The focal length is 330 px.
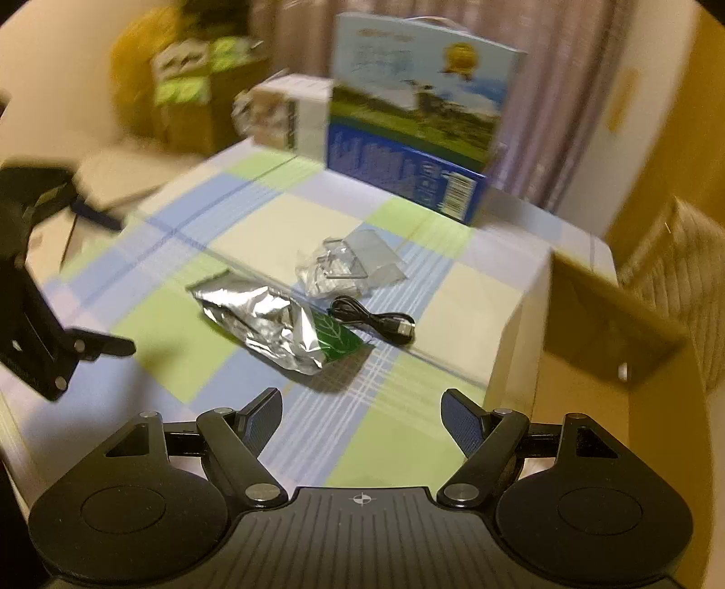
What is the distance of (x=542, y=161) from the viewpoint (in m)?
1.16

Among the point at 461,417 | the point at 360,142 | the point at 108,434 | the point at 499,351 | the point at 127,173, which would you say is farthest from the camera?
the point at 127,173

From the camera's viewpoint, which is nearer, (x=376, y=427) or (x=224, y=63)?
(x=376, y=427)

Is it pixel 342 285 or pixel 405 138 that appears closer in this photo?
pixel 342 285

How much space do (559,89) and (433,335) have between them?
124.9 cm

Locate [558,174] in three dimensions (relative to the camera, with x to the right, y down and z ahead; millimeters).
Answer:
(823, -586, 1163)

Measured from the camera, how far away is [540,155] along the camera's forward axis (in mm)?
1150

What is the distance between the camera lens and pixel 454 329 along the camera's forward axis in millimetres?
376

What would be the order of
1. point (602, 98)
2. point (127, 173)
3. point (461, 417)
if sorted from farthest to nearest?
1. point (127, 173)
2. point (602, 98)
3. point (461, 417)

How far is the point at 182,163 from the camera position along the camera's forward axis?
3.530 feet

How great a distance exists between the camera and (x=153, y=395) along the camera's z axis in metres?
0.28

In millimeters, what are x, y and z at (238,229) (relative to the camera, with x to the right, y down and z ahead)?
(-173, -120, 446)

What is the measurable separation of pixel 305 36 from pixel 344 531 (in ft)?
6.23

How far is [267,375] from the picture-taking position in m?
0.31

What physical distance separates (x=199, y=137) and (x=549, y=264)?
128.1 cm

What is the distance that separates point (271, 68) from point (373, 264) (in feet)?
4.35

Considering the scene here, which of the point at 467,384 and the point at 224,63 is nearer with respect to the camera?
the point at 467,384

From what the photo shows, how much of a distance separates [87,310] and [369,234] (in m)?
0.38

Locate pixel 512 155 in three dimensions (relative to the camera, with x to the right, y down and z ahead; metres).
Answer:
(0.641, -0.678, 1.231)

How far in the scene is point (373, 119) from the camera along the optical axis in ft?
1.53

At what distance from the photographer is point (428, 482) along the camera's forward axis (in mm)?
263

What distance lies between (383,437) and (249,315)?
0.17m

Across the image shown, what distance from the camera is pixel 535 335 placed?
231 millimetres
